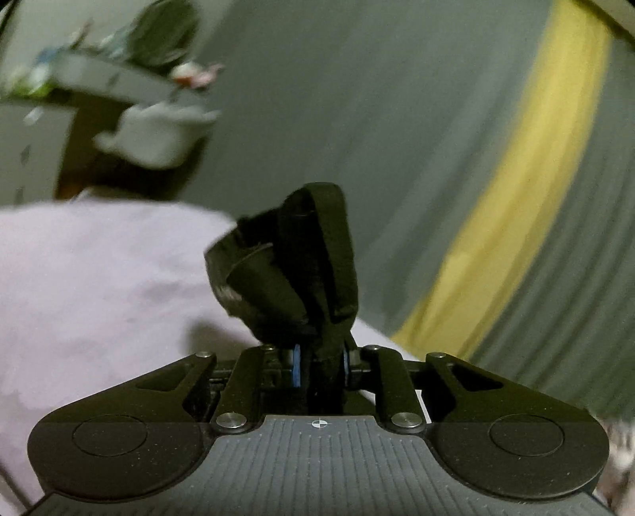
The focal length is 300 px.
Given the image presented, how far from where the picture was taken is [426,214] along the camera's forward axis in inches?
46.79

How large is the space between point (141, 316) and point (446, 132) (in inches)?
51.10

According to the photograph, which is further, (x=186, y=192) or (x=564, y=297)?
(x=186, y=192)

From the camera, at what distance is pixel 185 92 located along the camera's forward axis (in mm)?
1371

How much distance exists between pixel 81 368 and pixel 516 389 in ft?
0.993

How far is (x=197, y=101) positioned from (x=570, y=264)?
2232 mm

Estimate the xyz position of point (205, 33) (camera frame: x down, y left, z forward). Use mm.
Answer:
(-1769, 861, 1544)

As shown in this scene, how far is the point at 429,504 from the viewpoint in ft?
0.121

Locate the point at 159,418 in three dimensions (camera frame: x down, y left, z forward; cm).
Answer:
(3.6, 3.9, 5.7)

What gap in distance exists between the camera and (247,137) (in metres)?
1.477

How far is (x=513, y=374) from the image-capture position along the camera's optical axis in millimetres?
1185

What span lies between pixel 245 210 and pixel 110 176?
90.8 centimetres

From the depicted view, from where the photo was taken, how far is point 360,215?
1.294 metres

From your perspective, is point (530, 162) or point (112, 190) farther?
point (112, 190)

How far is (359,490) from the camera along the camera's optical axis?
4.2 centimetres

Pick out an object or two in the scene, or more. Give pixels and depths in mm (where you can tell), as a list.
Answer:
- bed cover (99,286): 287 mm
- black pants (293,270)

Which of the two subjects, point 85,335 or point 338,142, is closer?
point 85,335

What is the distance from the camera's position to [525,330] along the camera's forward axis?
114.6 cm
